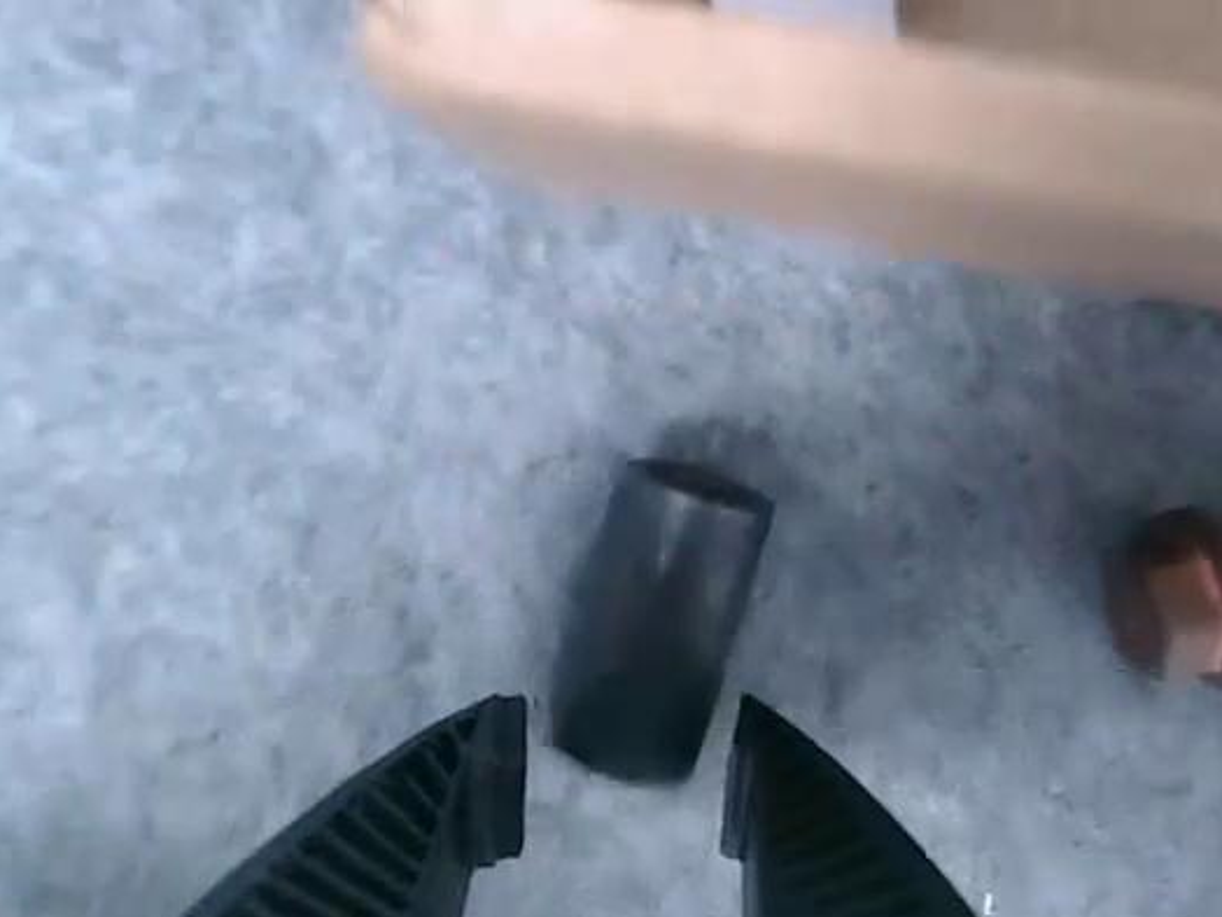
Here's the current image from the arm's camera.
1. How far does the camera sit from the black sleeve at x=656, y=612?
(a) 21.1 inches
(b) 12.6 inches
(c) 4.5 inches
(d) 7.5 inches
c
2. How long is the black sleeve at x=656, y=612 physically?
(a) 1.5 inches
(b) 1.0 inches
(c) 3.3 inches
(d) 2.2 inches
a
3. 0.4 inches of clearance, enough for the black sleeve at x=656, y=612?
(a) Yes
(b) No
b
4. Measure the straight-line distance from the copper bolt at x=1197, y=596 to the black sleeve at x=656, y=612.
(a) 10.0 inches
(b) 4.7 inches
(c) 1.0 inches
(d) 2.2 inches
d
